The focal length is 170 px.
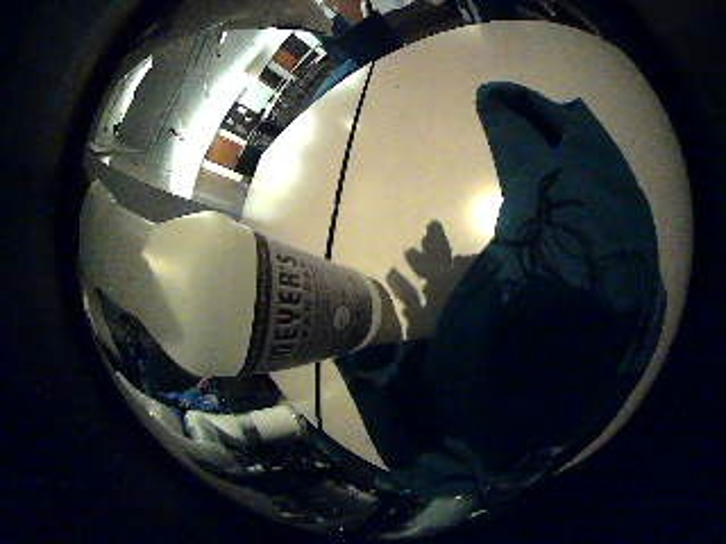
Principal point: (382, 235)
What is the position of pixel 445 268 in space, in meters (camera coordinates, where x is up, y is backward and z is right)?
(-0.035, -0.145, 0.054)

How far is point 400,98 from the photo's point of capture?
0.242 metres

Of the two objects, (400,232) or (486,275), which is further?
(400,232)

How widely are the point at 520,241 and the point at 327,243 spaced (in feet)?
0.757

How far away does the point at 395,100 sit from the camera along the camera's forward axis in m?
0.247

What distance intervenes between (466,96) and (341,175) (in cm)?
22.0

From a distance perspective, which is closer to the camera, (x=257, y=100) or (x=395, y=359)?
(x=395, y=359)

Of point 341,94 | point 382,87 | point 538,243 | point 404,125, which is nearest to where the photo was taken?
point 538,243

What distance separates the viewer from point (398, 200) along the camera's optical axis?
194 millimetres

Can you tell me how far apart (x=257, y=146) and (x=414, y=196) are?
94.21 inches

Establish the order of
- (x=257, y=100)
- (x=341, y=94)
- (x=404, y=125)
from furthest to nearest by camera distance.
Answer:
(x=257, y=100)
(x=341, y=94)
(x=404, y=125)

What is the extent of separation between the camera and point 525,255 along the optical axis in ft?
0.269

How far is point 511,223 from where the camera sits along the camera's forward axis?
0.318ft

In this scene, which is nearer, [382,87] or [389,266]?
[389,266]

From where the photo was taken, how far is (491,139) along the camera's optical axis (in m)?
0.143

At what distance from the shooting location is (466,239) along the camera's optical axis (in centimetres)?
14.2

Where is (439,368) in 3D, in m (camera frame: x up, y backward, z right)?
(-0.102, -0.099, 0.039)

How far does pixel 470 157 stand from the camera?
0.508ft

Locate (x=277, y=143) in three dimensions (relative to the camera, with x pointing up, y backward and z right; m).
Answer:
(0.383, -0.623, -0.480)

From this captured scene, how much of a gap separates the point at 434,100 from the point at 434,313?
26.8 cm

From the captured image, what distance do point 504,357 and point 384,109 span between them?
0.345m

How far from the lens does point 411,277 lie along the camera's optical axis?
0.161m

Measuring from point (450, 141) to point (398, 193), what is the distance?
0.086 m
